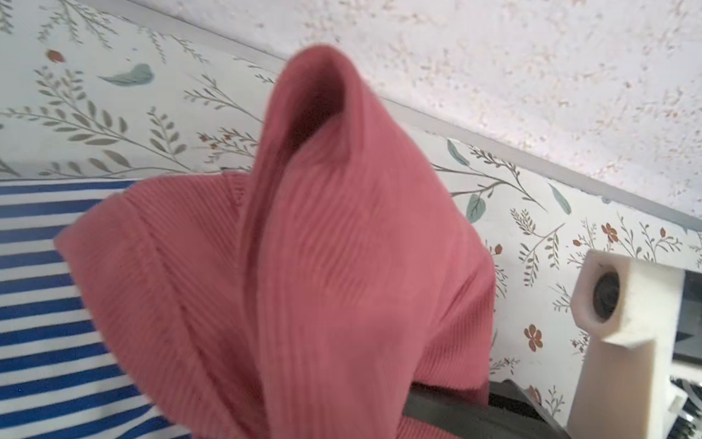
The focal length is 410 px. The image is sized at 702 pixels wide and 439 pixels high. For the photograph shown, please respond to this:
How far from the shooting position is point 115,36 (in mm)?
251

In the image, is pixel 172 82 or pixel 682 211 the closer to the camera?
pixel 172 82

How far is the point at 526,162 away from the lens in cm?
36.0

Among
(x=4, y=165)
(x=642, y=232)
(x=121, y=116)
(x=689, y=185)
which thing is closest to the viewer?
(x=4, y=165)

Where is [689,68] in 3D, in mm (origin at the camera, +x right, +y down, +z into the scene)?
(256, -106, 311)

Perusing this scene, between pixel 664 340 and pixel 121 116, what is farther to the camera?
pixel 121 116

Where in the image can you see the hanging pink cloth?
(313, 288)

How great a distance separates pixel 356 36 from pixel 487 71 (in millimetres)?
105

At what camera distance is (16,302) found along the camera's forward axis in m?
0.179

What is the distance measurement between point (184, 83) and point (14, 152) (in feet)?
0.305

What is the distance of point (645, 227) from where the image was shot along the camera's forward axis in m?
0.382

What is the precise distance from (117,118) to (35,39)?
0.059 metres

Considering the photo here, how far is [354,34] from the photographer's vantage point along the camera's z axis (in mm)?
301

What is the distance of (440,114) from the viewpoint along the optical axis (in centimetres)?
35.7

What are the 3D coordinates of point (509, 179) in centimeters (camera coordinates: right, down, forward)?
(12.9, -3.0, 33.5)

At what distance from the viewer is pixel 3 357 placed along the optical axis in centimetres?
17.0

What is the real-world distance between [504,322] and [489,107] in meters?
0.173

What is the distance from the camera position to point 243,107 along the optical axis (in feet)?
0.869
